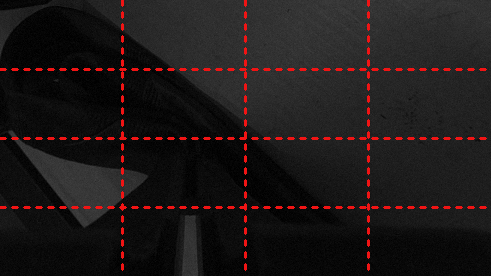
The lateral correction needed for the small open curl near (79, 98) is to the left.
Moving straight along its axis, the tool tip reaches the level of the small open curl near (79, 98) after 17 mm.
